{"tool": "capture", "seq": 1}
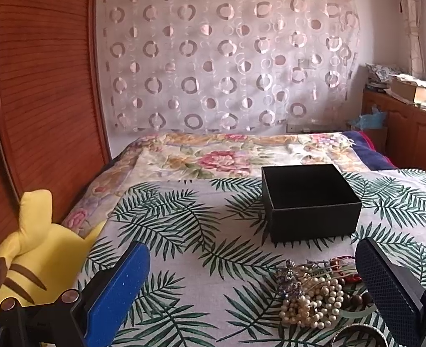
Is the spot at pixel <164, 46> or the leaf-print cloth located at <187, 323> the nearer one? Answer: The leaf-print cloth located at <187, 323>
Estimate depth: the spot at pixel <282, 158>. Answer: 1.28 meters
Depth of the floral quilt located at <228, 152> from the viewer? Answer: 1.39 meters
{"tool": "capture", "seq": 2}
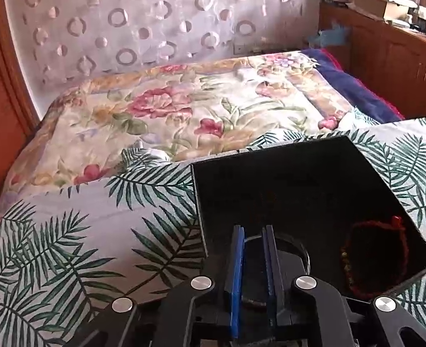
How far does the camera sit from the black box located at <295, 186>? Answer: 0.20 meters
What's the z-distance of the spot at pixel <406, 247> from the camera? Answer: 0.12 meters
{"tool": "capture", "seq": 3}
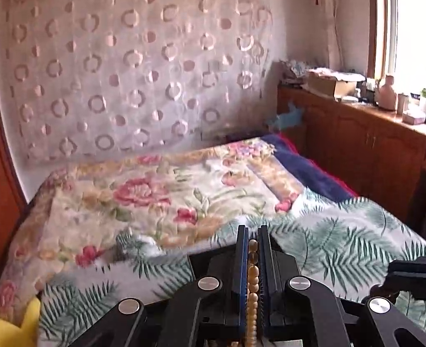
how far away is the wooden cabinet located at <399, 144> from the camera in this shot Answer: 1.16 meters
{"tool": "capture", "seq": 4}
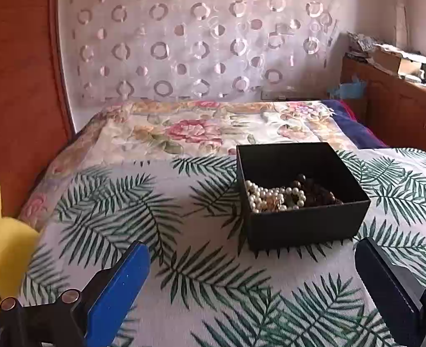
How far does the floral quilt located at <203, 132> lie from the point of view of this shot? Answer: 1.16 meters
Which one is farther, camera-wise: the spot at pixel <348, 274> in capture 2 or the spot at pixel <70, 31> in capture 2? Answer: The spot at pixel <70, 31> in capture 2
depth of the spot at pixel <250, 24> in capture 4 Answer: 1.78 meters
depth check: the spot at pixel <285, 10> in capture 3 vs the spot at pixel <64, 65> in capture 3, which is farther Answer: The spot at pixel <285, 10> in capture 3
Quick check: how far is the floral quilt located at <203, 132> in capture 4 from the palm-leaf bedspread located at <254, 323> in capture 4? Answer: 1.02 meters
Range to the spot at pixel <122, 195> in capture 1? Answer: 0.93 meters
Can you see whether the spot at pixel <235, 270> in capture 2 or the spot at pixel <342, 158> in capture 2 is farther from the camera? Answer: The spot at pixel <342, 158> in capture 2
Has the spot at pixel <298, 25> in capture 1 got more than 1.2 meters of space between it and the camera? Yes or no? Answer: Yes
